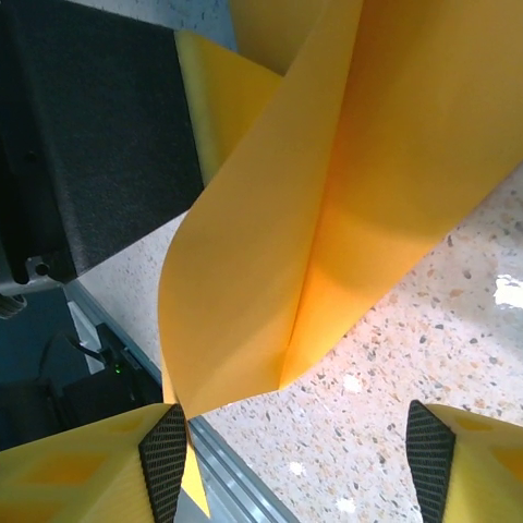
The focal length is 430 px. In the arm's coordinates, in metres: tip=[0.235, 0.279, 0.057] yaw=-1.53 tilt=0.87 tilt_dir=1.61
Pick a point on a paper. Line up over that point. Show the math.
Paper: pixel (391, 124)
Where the gripper would land: (430, 335)
Gap right in the image ≈ -0.016 m
Gap up in the image ≈ 0.057 m
Image right, in the arm's axes = (cos(yaw), sin(yaw)) = (cos(-1.53), sin(-1.53)) = (0.041, -0.999)
Image up, in the arm's axes = (-sin(yaw), cos(yaw)) = (0.999, 0.041)
Move = gap right * image right + gap up * image up = -0.016 * (0.041, -0.999) + 0.057 * (0.999, 0.041) = (0.056, 0.018) m
New position = tip + move = (0.235, 0.279) + (0.056, 0.018) = (0.291, 0.297) m
Length of the move = sqrt(0.056^2 + 0.018^2) = 0.059 m
Already lined up (within 0.02 m)? 0.059 >= 0.02, so no
